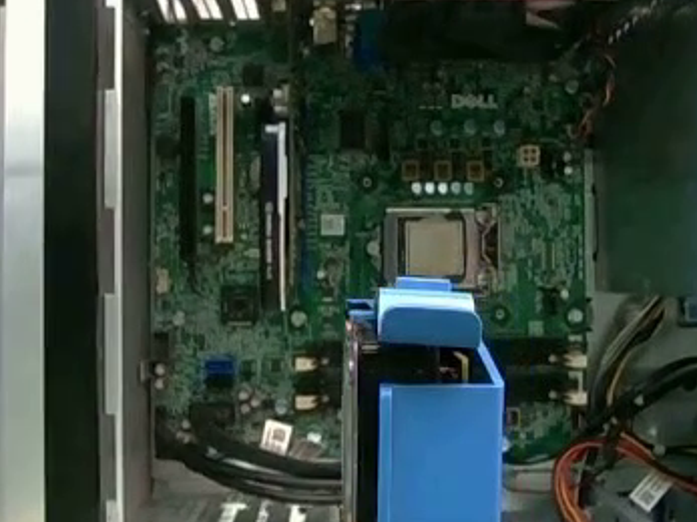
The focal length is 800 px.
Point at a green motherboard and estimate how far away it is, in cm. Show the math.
Location: (324, 171)
Opposite edges: (152, 239), (582, 235)
Apparent size = sqrt((582 - 152)**2 + (239 - 235)**2) = 430 px
Real size ~ 24.3 cm
Distance from the camera = focal length * real size / apparent size = 800 * 24.3 / 430 = 45.2 cm
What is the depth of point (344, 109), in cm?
45.0
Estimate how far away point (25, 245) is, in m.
0.456
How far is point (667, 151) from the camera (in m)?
0.362
